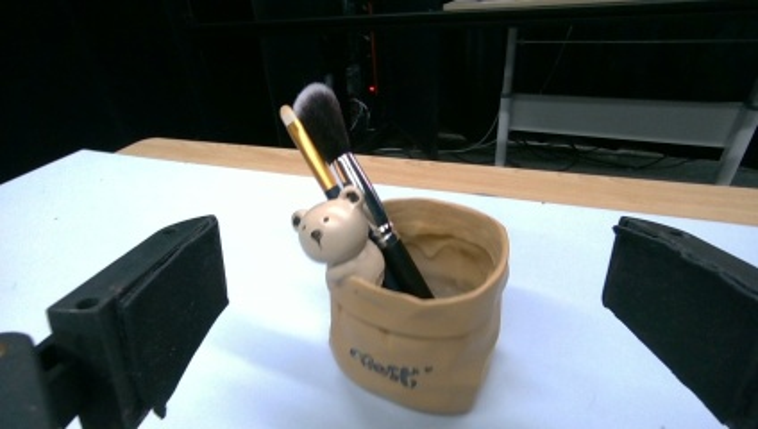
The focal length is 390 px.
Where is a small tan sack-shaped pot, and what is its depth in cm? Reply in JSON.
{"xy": [412, 344], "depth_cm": 15.0}
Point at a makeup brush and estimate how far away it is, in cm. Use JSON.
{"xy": [317, 104], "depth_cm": 17.6}
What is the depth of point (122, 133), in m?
1.268
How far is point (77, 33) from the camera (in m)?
1.103
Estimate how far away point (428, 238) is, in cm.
19.8
